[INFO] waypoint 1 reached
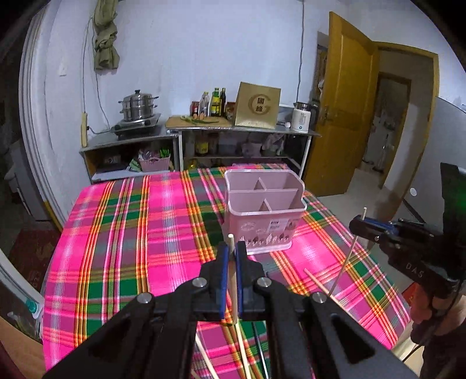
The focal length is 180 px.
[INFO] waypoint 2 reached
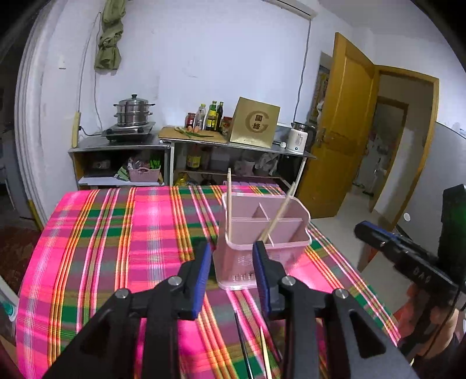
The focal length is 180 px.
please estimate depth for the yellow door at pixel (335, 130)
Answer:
132.2 centimeters
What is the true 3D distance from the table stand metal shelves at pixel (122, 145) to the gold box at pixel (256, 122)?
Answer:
85.6 centimeters
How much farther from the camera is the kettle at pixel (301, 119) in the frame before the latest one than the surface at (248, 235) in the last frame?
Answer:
88.7 centimeters
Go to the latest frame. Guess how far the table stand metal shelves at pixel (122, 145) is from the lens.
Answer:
89.9 centimeters
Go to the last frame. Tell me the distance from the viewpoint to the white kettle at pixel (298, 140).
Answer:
121.3 centimeters
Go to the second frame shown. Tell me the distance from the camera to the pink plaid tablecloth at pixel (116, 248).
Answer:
30.6 centimeters
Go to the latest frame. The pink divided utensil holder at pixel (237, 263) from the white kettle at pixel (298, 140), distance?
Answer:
120.3 centimeters
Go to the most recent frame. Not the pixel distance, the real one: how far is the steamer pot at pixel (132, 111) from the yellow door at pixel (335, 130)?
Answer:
162.8 centimeters
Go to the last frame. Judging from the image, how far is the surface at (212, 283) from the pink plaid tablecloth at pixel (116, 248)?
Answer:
21.1 centimeters
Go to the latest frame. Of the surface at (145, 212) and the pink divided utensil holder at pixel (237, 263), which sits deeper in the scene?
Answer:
The surface at (145, 212)
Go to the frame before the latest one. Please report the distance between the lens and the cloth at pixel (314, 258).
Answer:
34.5 centimeters
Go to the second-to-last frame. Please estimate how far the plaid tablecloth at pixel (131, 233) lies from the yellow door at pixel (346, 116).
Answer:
184.2 centimeters
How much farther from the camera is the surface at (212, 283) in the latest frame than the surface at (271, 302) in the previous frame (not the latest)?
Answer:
23.0 centimeters
